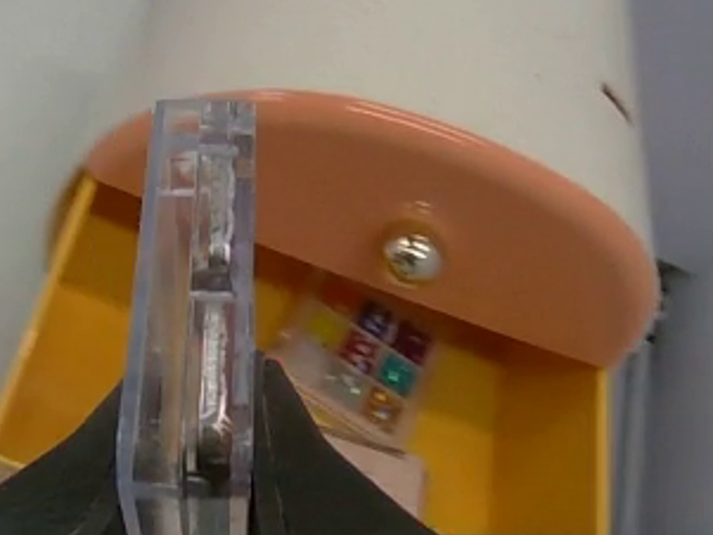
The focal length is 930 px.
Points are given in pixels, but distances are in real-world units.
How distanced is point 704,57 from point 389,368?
283 mm

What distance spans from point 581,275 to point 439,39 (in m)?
0.093

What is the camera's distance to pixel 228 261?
0.105 meters

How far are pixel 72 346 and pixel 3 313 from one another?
0.118 m

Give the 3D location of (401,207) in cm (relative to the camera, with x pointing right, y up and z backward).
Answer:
(1.4, 2.0, -30.7)

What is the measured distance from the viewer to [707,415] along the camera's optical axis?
60.6 cm

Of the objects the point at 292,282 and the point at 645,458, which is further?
the point at 645,458

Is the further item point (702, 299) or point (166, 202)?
point (702, 299)

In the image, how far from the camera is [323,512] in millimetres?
85

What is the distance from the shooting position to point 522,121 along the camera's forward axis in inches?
11.80

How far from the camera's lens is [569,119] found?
1.034 feet

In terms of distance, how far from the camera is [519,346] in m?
0.433

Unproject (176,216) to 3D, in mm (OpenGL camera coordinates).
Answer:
(-21, 6, -107)

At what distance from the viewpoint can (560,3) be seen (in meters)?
0.348

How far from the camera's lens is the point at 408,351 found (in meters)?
0.418

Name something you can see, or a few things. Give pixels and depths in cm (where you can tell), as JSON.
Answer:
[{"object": "flat clear-cased palette", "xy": [195, 311]}, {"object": "open yellow drawer", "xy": [543, 441], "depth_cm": 39.2}, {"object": "multicoloured palette", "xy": [377, 361], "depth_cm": 40.9}]

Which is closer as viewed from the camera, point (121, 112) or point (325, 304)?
point (121, 112)

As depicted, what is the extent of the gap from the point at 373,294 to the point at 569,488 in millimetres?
120
